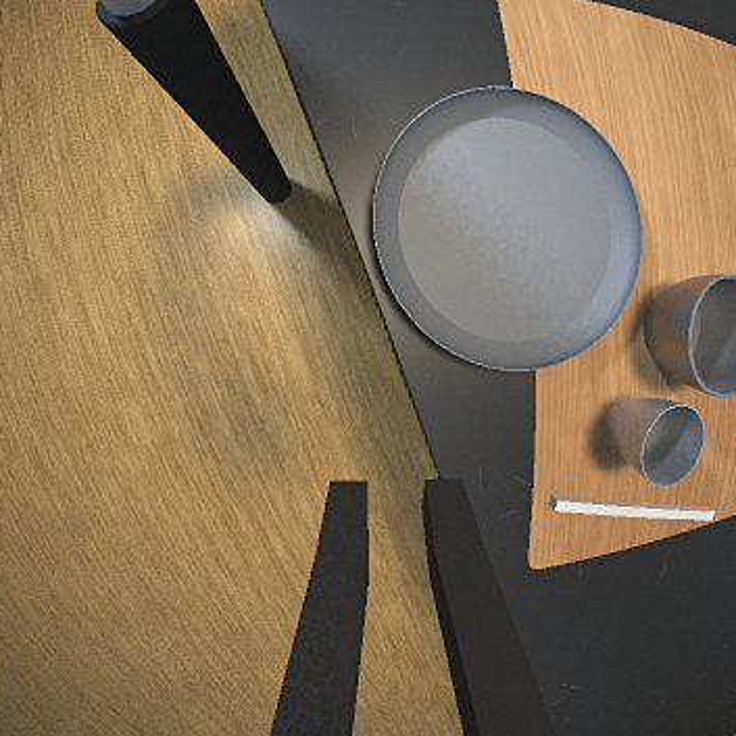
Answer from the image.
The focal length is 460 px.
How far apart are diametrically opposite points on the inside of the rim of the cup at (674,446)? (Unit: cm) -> 6.9 centimetres.
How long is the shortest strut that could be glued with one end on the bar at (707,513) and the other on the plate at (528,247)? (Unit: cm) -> 13.1 centimetres.
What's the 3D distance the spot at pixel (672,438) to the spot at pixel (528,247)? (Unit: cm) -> 22.1 centimetres.
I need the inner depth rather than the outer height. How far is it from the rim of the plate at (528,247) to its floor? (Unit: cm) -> 2.1 centimetres.
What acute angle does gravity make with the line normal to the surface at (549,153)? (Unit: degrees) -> 0 deg.
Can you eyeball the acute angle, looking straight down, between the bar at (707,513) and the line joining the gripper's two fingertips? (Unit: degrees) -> 12 deg.
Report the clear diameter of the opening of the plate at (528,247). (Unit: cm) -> 23.6 centimetres.
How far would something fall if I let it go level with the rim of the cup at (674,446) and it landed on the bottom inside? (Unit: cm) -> 8.1 centimetres.
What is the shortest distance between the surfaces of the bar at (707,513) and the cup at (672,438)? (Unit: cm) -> 5.5 centimetres.
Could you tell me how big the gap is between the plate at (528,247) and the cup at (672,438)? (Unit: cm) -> 6.5 centimetres.
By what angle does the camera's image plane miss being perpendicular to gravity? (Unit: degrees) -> 10 deg.
